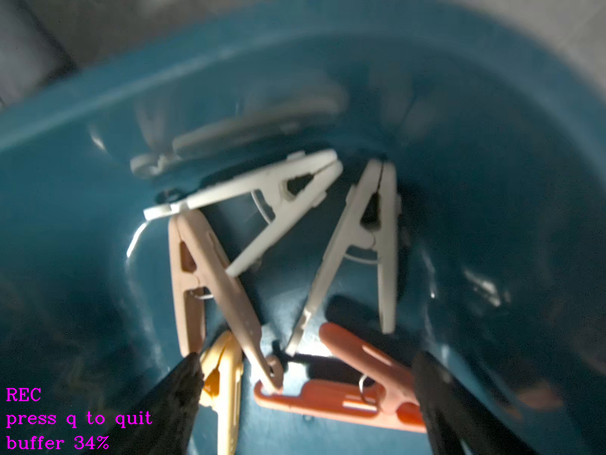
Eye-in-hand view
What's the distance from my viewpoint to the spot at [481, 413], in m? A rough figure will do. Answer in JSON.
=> {"result_m": 0.06}
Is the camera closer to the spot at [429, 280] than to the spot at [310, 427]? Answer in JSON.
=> {"result": true}
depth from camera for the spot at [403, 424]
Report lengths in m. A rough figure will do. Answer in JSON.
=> {"result_m": 0.10}
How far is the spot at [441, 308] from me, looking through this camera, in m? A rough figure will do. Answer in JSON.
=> {"result_m": 0.10}
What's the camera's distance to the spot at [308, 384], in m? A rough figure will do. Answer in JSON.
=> {"result_m": 0.11}
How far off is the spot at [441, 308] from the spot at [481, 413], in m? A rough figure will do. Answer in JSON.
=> {"result_m": 0.04}
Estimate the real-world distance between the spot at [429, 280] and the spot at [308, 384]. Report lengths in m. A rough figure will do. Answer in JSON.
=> {"result_m": 0.07}
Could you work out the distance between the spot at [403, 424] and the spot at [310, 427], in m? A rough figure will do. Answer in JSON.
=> {"result_m": 0.04}
